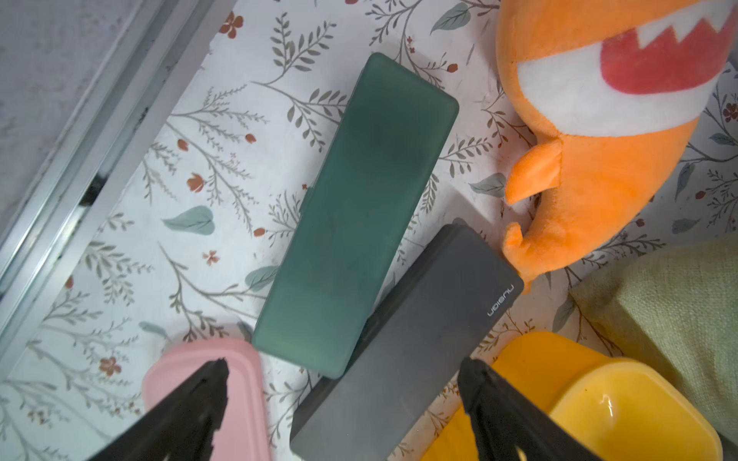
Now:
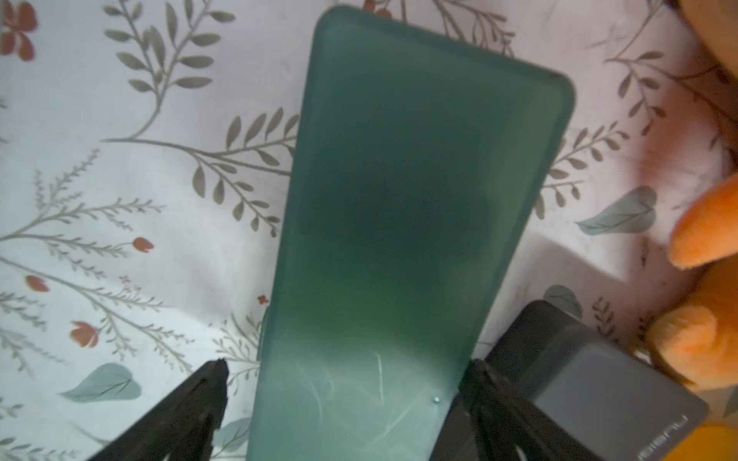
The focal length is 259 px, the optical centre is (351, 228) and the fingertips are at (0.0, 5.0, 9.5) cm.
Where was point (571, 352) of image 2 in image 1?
[459, 236]
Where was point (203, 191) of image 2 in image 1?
[291, 119]
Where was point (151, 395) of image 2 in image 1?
[218, 235]
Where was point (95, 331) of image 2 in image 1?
[202, 182]
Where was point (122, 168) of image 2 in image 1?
[255, 97]
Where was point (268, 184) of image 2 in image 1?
[324, 124]
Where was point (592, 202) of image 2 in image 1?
[476, 175]
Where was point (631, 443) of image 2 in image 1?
[487, 299]
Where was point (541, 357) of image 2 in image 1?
[446, 242]
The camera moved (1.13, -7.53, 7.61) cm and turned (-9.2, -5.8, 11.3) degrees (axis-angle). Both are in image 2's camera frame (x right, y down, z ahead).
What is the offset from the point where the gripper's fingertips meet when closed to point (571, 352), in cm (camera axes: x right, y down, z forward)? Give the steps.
Match in image 1: (459, 236)
Lens distortion: small
Without the rotation = (459, 236) rotated by (9.2, 5.8, -11.3) degrees = (488, 168)
Parallax in y = 168 - 352 = -184 px
Pixels from centre = 168 - 228 = -60 px
Depth = (focal length * move down - pixels from centre * move ahead) / parallax = (259 * (-7.53) - (-60) * 7.61) / (-184) = (-1950.27 - (-456.6)) / (-184) = -1493.67 / (-184) = 8.1 cm
Right of the camera: about 7.0 cm
Down from the camera: about 3.7 cm
Offset = (right, down, depth) - fingertips = (7.0, 3.7, 8.1) - (0.0, 5.0, 9.5) = (7.0, -1.3, -1.4) cm
Between the fingers? no
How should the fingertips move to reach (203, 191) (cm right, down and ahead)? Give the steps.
Match in image 1: (291, 119)
Lens distortion: small, but non-square pixels can throw off triangulation
Depth: about 8.6 cm
Right of the camera = (x - centre x) * depth / focal length = (203 - 351) * 8.6 / 259 = -4.9 cm
Down from the camera = (y - centre y) * depth / focal length = (191 - 228) * 8.6 / 259 = -1.2 cm
Offset = (right, down, depth) - fingertips = (-4.9, -1.2, 8.6) - (0.0, 5.0, 9.5) = (-4.9, -6.2, -0.9) cm
Between the fingers? no
